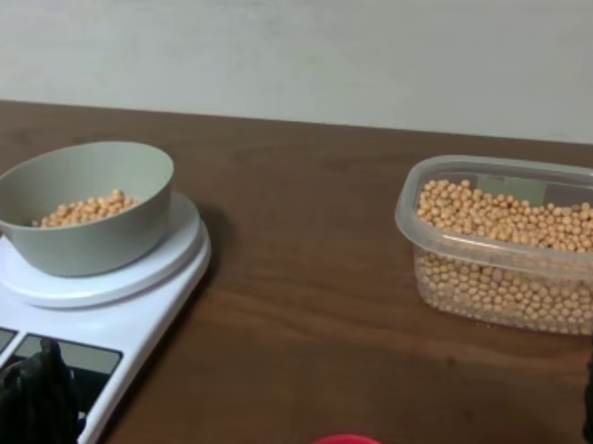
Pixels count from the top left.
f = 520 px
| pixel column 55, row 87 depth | 716 mm. |
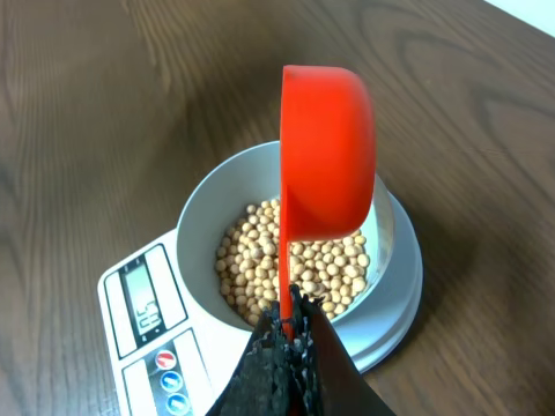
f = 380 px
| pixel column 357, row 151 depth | 102 mm. |
